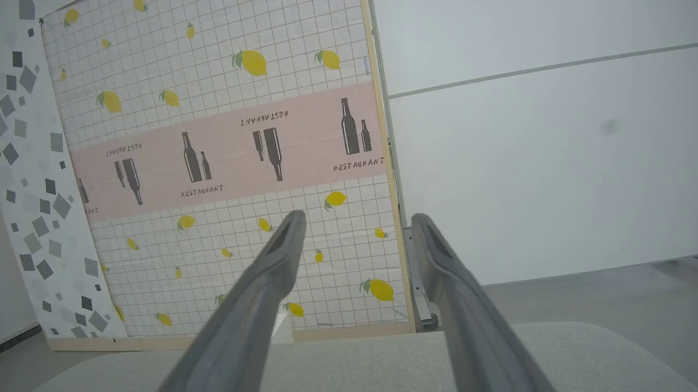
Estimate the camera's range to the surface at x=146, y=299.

Roughly 43.6 inches.

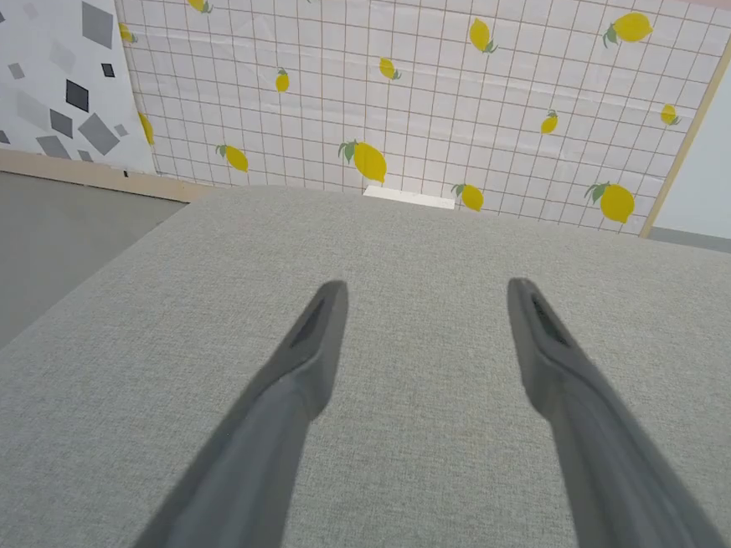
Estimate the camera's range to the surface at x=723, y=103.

Roughly 34.1 inches.

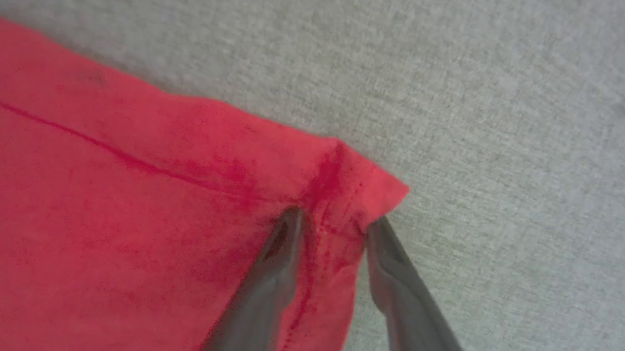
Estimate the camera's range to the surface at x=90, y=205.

Roughly 3.5 inches.

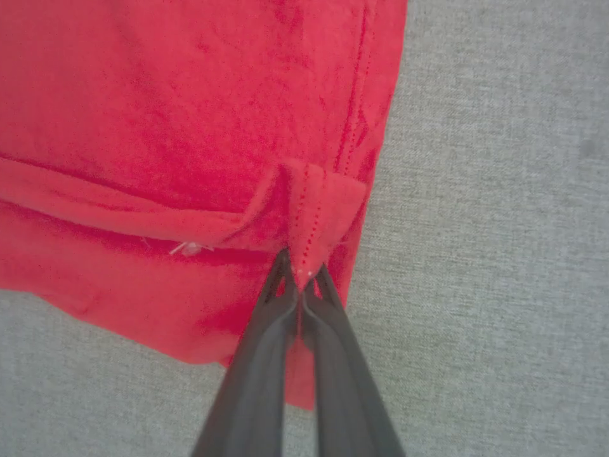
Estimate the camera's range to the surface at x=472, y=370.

Roughly 5.1 inches.

